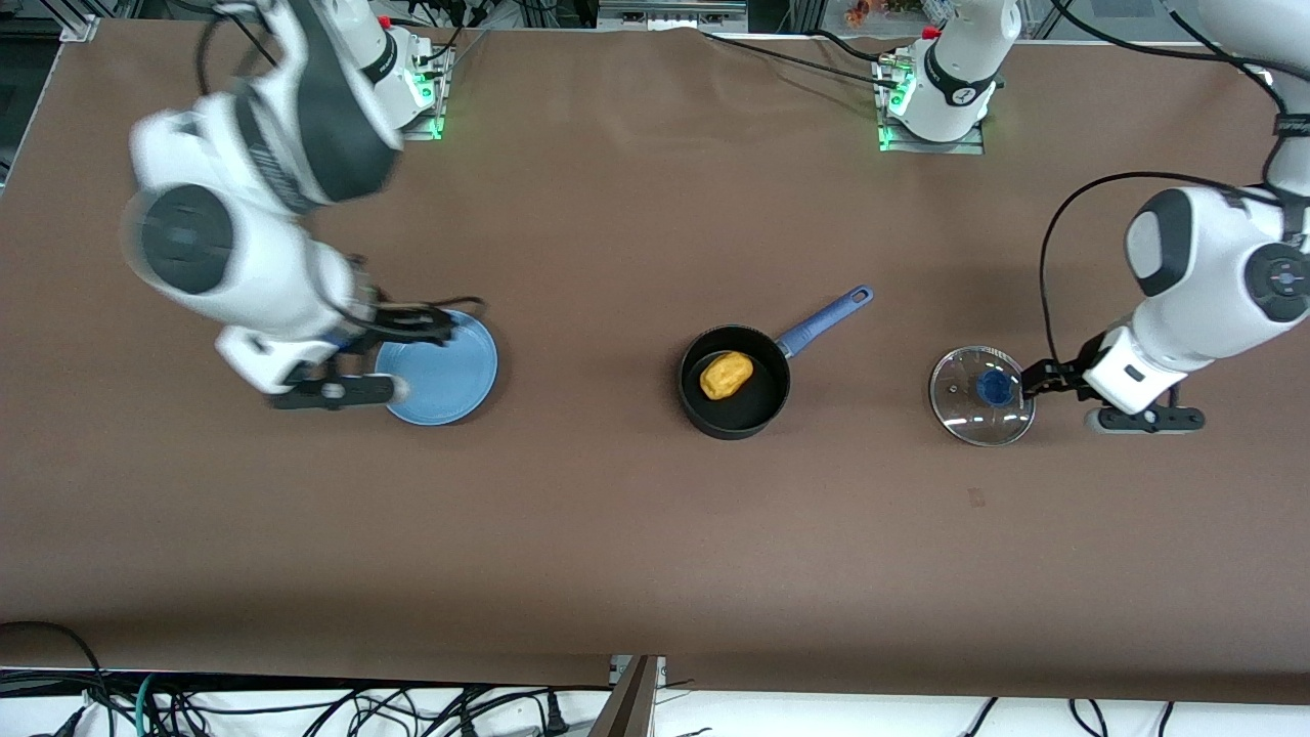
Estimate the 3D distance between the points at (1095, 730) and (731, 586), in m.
0.546
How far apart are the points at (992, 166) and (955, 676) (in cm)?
88.1
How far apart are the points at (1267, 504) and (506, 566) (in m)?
1.185
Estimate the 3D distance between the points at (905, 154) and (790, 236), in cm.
28.2
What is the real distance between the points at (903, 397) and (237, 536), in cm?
106.7
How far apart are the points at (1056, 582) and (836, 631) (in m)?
0.344
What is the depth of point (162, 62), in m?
1.314
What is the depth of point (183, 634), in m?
0.976
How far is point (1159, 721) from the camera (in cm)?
94.8
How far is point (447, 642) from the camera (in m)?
0.971
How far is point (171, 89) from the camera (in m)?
1.290
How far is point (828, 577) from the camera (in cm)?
100.2
